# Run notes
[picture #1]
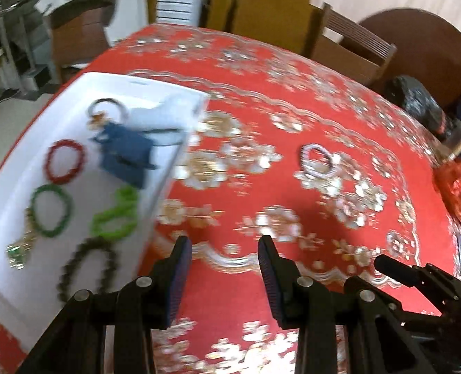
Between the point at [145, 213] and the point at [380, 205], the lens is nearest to the point at [145, 213].
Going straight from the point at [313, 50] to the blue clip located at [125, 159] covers eighty-eight centimetres.
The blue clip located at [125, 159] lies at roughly seventeen centimetres from the camera.
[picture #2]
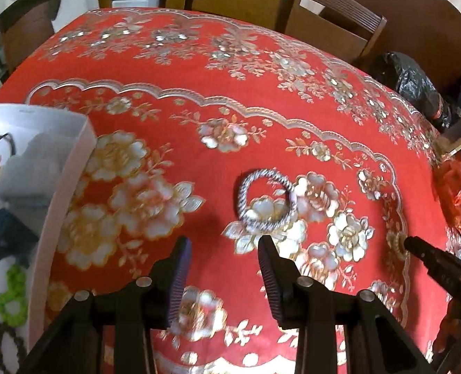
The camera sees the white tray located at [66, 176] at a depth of thirteen centimetres.
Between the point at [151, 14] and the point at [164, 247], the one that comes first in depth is the point at [164, 247].
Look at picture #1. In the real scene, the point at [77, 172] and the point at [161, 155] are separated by ten centimetres, point to point.
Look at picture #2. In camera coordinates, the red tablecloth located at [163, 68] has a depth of twenty-four centimetres.
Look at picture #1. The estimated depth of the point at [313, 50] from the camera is seventy centimetres.
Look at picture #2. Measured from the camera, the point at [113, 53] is twenty-three centimetres away.
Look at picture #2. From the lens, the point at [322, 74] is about thirty-three centimetres away.
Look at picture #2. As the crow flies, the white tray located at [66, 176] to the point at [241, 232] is fifteen centimetres.
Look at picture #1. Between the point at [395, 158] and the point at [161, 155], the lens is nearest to the point at [161, 155].
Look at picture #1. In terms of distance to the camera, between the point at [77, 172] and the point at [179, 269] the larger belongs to the point at [77, 172].
